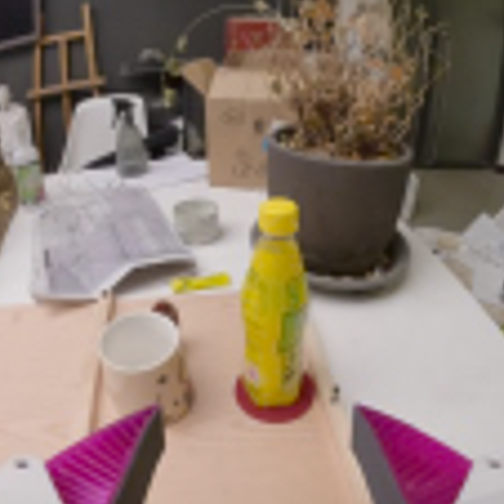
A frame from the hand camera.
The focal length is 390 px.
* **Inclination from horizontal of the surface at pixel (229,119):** 90 degrees
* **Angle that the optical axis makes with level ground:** 33 degrees
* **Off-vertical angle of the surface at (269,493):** 89 degrees
